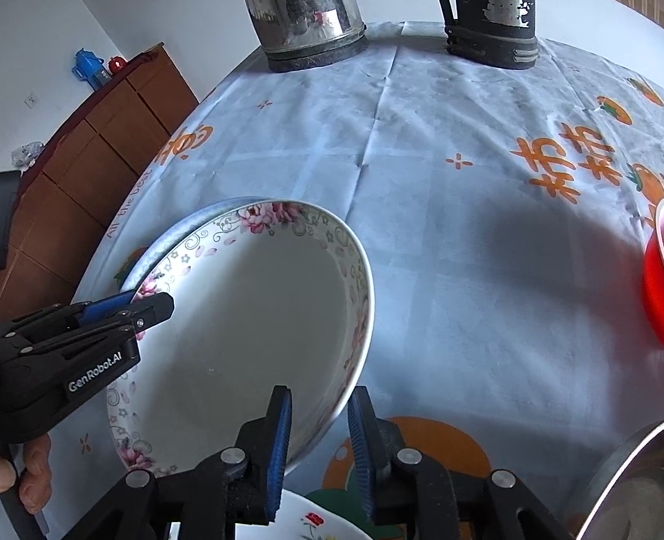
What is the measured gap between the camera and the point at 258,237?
18.6 cm

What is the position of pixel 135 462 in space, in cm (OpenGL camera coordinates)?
(-10.4, -9.8, -11.9)

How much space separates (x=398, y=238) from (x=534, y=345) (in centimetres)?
10.8

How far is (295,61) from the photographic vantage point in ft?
1.25

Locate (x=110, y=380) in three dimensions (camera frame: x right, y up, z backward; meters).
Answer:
(-0.092, -0.043, -0.101)

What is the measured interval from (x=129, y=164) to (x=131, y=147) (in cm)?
11.4

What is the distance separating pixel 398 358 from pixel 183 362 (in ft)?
0.41

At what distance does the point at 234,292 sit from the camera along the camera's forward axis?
17.9 cm

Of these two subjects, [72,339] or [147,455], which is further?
[147,455]

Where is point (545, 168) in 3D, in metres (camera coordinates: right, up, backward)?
(0.174, 0.090, -0.207)

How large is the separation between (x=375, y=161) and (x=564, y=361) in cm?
19.7

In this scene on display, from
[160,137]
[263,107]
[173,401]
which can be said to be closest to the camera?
[173,401]

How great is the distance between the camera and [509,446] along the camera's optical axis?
12.3 centimetres

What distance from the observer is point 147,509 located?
4.5 cm

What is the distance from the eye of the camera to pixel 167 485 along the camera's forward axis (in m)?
0.06

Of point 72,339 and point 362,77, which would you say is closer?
point 72,339

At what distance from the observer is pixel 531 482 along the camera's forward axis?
0.11 meters

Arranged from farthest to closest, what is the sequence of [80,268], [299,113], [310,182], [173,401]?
[80,268], [299,113], [310,182], [173,401]

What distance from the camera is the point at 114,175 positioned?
5.022ft

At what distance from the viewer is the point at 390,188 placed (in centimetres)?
22.6

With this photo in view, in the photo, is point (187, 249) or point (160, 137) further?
point (160, 137)

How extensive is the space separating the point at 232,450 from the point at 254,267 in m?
0.12

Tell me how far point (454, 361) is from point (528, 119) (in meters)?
0.25
